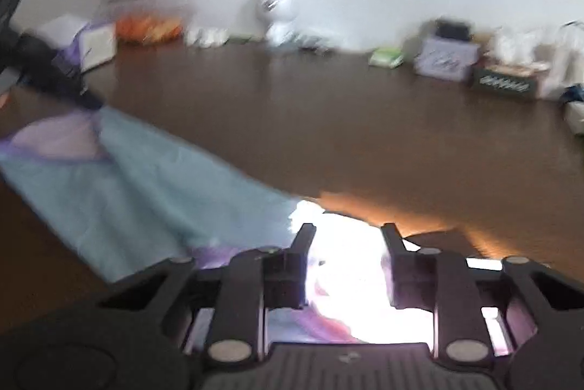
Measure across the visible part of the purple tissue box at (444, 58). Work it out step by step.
Real size ≈ 9.5 cm
Opposite edges: (418, 55), (474, 63)
Apparent size = √((474 - 418)² + (63 - 55)²) = 57 px
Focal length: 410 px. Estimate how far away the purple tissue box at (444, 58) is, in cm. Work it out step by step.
Depth = focal length · real size / apparent size = 410 · 9.5 / 57 = 68.3 cm
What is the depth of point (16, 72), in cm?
27.5
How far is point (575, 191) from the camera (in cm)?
33.2
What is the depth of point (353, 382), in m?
0.05
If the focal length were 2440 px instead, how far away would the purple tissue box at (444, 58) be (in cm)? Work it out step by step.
Depth = focal length · real size / apparent size = 2440 · 9.5 / 57 = 406.7 cm
